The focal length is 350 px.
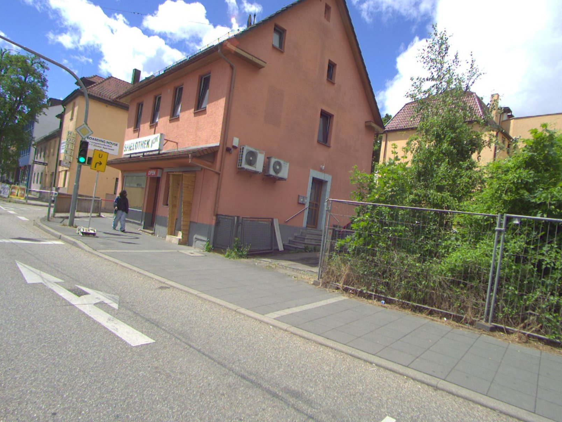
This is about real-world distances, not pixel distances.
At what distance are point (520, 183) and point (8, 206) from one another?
2512 cm

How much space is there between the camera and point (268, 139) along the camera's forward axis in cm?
1303

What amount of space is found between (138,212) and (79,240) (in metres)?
6.26

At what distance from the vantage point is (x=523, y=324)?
18.3ft

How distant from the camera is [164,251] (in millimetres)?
10667

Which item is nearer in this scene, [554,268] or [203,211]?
[554,268]

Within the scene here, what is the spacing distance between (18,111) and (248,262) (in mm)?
34614

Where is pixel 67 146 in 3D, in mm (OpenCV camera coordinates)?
(-16016, -4635, 26995)

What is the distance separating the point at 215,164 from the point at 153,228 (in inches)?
220

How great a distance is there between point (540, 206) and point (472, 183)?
192cm

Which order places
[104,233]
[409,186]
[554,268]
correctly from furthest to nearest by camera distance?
[104,233] > [409,186] > [554,268]

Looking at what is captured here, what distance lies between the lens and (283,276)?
854cm

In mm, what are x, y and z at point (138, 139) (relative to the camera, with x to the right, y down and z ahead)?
(-6010, -2888, 15058)

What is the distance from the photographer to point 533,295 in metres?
5.50

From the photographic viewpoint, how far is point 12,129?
33.1m

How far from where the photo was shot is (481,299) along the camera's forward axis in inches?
234

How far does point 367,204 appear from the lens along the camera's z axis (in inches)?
287

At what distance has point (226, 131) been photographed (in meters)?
11.7

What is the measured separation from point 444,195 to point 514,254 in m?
2.47

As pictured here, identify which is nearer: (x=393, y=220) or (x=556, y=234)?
(x=556, y=234)

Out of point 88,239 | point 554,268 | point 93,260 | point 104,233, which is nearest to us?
point 554,268

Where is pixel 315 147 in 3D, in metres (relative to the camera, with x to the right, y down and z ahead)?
(1.48, -2.59, 14.74)

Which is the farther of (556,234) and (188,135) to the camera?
(188,135)
